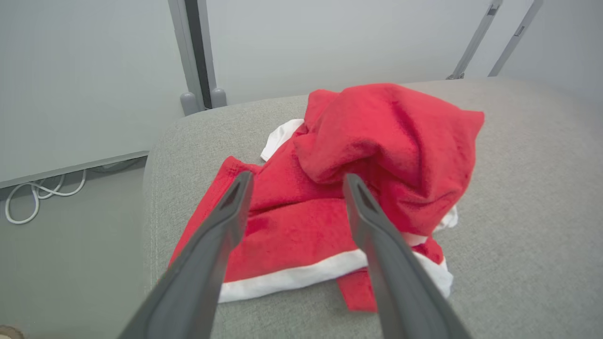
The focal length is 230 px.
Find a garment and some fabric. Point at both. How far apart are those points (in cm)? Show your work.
Garment: pixel (379, 132), depth ~ 14.3 cm
Fabric: pixel (522, 247), depth ~ 21.7 cm
Gap in the image plane ~ 20.0 cm
Depth gap = 21.7 - 14.3 = 7.4 cm
Distance = sqrt(gap in the image plane**2 + depth gap**2) = sqrt(20.0**2 + 7.4**2) = 21.3 cm
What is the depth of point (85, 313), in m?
0.441
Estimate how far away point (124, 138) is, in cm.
62.2
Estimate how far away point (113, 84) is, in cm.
52.5
